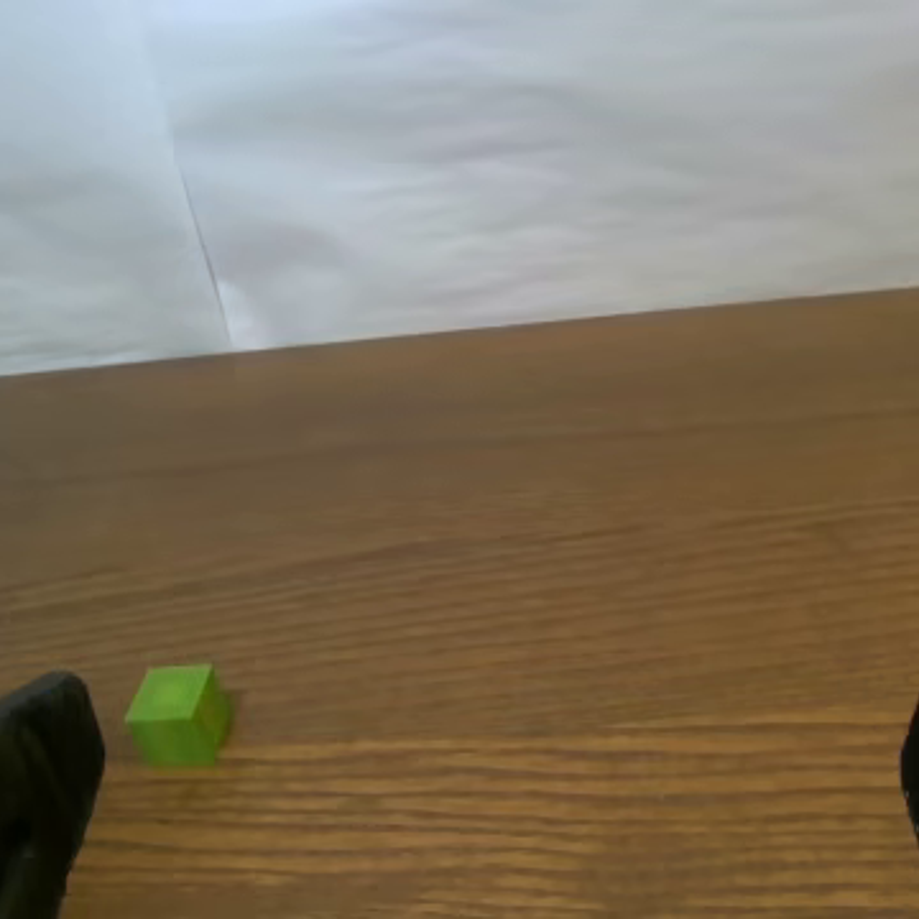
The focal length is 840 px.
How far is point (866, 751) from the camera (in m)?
0.290
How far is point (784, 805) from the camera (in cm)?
27.7
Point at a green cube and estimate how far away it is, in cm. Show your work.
Position in the image: (179, 716)
Endpoints: (126, 714), (231, 714)
Size in the image = 231 - 126 = 105 px
Physical size: about 3.9 cm
Depth = focal length * physical size / size in the image = 840 * 3.9 / 105 = 31.2 cm
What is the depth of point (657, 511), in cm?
42.4
